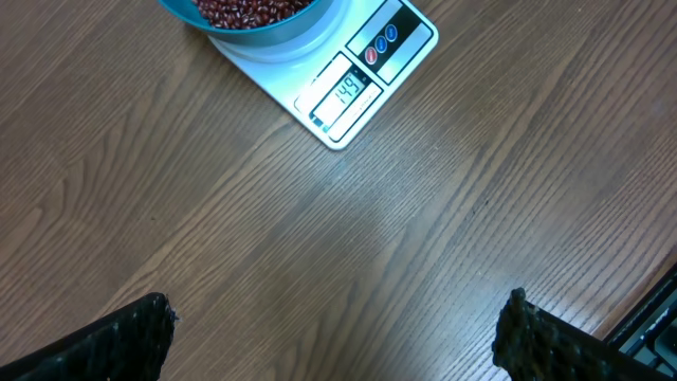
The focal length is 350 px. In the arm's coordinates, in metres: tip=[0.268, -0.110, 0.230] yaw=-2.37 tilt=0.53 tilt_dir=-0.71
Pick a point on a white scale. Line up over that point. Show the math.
White scale: pixel (365, 85)
Going straight down, the gripper lands at: (350, 243)
Gap right in the image ~ 0.013 m
Gap up in the image ~ 0.149 m
Image right, in the arm's axes = (cos(yaw), sin(yaw)) = (cos(-2.37), sin(-2.37)) = (-0.717, -0.697)
Image up, in the arm's axes = (-sin(yaw), cos(yaw)) = (0.697, -0.717)
Move = gap right * image right + gap up * image up = 0.013 * (-0.717, -0.697) + 0.149 * (0.697, -0.717) = (0.095, -0.116) m
New position = tip + move = (0.268, -0.110) + (0.095, -0.116) = (0.363, -0.226) m
Distance to move = sqrt(0.095**2 + (-0.116)**2) = 0.150 m
Already lined up (within 0.02 m)? 0.150 >= 0.02, so no
